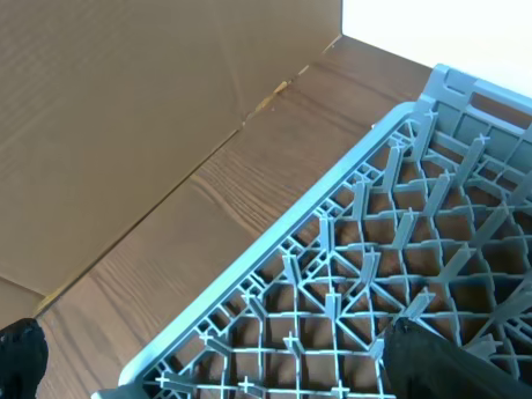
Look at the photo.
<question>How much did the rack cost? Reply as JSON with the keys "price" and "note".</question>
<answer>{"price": null, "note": "The photo doesn't show what the rack cost, so I can't tell."}</answer>
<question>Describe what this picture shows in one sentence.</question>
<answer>A pale blue-grey rack with a grid base and upright prongs sits on a brown wood-grain surface next to a brown cardboard panel, with dark gripper parts at the bottom edge.</answer>
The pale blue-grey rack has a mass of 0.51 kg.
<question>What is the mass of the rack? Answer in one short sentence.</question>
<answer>The rack has a mass of 0.51 kg.</answer>
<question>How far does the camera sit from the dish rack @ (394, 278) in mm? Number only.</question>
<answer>393</answer>
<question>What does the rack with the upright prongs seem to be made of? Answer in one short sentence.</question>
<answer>It seems to be made of plastic.</answer>
